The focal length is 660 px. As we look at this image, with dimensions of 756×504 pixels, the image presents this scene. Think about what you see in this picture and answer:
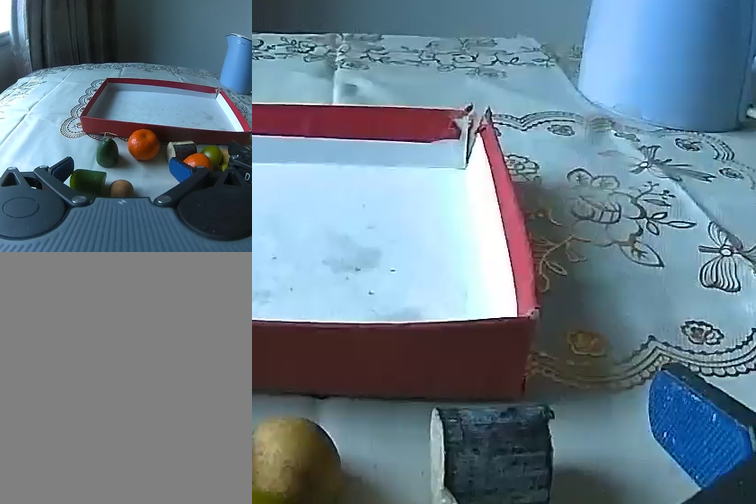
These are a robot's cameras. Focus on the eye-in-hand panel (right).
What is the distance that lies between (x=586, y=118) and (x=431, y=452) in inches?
14.26

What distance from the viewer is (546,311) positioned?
0.933 feet

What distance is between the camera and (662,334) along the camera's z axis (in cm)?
28.0

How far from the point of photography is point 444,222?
0.331 m

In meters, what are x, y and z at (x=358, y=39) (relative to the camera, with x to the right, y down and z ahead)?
(-0.144, -0.213, 0.642)

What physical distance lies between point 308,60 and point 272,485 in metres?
0.470

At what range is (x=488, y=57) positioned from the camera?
2.031ft

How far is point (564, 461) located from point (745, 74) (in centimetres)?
40.6

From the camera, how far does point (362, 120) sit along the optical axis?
363mm

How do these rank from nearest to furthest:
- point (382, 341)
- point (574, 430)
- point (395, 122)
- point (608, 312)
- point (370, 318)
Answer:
point (382, 341)
point (574, 430)
point (370, 318)
point (608, 312)
point (395, 122)

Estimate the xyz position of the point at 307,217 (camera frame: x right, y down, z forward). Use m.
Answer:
(-0.095, -0.017, 0.317)

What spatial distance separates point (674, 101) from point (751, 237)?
182 millimetres

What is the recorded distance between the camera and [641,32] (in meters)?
0.501

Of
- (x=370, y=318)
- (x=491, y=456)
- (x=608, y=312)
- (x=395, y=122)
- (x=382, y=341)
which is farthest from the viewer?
(x=395, y=122)

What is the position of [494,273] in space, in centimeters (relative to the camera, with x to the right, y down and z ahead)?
(-0.4, 0.9, 28.7)

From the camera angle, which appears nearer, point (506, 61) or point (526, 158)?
point (526, 158)

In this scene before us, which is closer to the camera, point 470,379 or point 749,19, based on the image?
point 470,379

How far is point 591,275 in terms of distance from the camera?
1.023 ft

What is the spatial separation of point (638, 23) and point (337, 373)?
396 mm

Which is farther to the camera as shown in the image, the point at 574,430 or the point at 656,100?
the point at 656,100

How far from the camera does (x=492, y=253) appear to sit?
299mm

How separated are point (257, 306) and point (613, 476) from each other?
0.150 meters

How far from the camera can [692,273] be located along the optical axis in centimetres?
32.6
